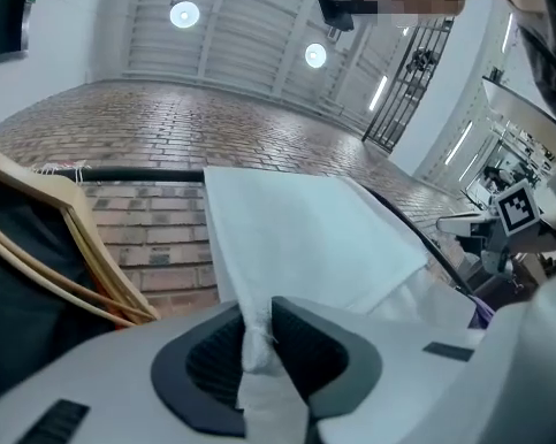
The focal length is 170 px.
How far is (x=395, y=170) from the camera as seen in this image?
2458mm

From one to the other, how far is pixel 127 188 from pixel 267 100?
155.95 inches

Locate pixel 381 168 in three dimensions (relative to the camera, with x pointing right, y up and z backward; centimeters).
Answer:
(136.1, 67.7, -205.6)

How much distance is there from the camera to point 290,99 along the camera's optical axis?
156.14 inches

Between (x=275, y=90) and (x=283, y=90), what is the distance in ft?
0.814

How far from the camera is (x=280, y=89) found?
12.108 ft

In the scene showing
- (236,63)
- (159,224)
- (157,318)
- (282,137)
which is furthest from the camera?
(236,63)

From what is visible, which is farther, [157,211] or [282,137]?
[282,137]

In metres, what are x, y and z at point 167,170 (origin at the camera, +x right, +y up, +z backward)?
(-0.192, 0.089, -0.260)

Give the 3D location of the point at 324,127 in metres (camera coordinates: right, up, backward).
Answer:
(0.862, 1.705, -2.864)

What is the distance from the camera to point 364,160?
1955 mm

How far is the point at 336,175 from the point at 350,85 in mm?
5046

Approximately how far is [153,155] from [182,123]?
511 millimetres

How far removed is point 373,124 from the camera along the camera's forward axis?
11.095 feet

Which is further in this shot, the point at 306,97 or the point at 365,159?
the point at 306,97

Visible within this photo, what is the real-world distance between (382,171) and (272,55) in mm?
3766

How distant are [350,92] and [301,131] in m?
4.235

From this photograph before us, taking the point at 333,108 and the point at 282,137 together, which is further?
the point at 333,108

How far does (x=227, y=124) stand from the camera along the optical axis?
1.173 meters

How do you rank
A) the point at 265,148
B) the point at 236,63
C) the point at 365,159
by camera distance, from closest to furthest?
the point at 265,148
the point at 365,159
the point at 236,63

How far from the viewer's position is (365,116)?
5069mm

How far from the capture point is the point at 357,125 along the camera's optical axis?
5032 millimetres

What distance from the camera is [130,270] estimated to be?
29.2 cm
